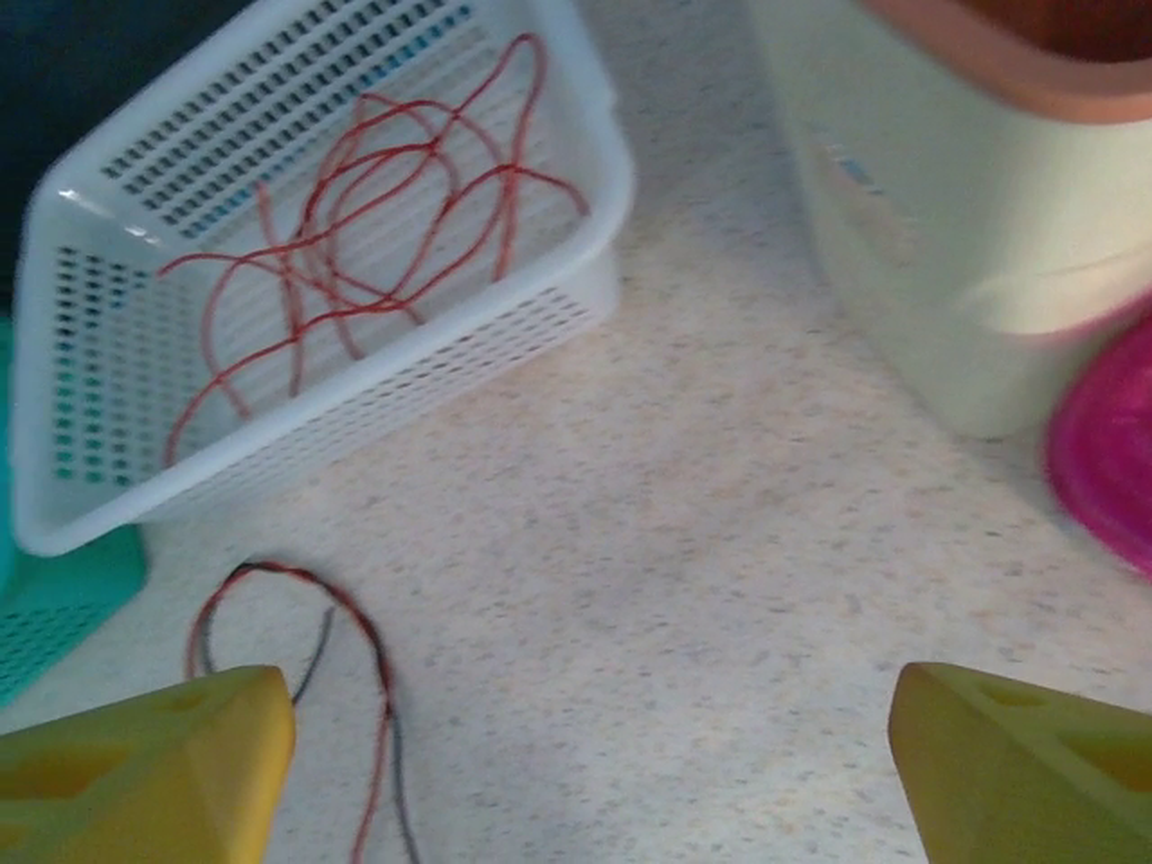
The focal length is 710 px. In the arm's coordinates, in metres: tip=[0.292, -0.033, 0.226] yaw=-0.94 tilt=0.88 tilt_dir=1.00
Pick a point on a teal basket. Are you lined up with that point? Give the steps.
Teal basket: at (54, 598)
Where the gripper would land if lowered vertically: (803, 693)
Gap right in the picture ≈ -0.391 m
Gap up in the picture ≈ 0.051 m
Picture right, in the arm's axes = (cos(yaw), sin(yaw)) = (cos(-0.94), sin(-0.94)) = (0.590, -0.808)
Picture up, in the arm's axes = (-sin(yaw), cos(yaw)) = (0.808, 0.590)
Move = gap right · picture right + gap up · picture up = -0.391 · (0.590, -0.808) + 0.051 · (0.808, 0.590) = (-0.189, 0.346) m
New position = tip + move = (0.292, -0.033) + (-0.189, 0.346) = (0.103, 0.313) m
Distance to move = √((-0.189)² + 0.346²) = 0.394 m
Lined up (within 0.02 m)? 0.394 ≥ 0.02, so no
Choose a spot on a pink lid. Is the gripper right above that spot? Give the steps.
Pink lid: at (1102, 423)
Where the gripper would land if lowered vertically: (803, 693)
Gap right in the picture ≈ 0.092 m
Gap up in the picture ≈ 0.063 m
Picture right, in the arm's axes = (cos(yaw), sin(yaw)) = (cos(-0.94), sin(-0.94)) = (0.590, -0.808)
Picture up, in the arm's axes = (-sin(yaw), cos(yaw)) = (0.808, 0.590)
Move = gap right · picture right + gap up · picture up = 0.092 · (0.590, -0.808) + 0.063 · (0.808, 0.590) = (0.105, -0.037) m
New position = tip + move = (0.292, -0.033) + (0.105, -0.037) = (0.397, -0.070) m
Distance to move = √(0.105² + (-0.037)²) = 0.111 m
Lined up (within 0.02 m)? 0.111 ≥ 0.02, so no
